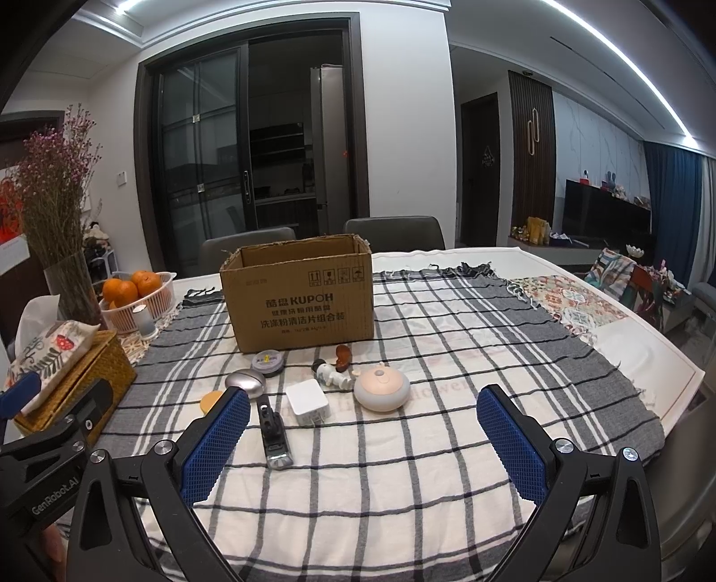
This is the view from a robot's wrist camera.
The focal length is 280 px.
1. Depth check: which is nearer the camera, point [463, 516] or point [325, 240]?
Point [463, 516] is nearer.
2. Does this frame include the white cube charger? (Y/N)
Y
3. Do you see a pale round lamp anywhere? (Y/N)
Y
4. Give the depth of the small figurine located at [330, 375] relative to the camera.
Roughly 35.8 centimeters.
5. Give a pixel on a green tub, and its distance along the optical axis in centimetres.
There isn't a green tub in this view.
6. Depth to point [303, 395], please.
That's 32.3 centimeters.
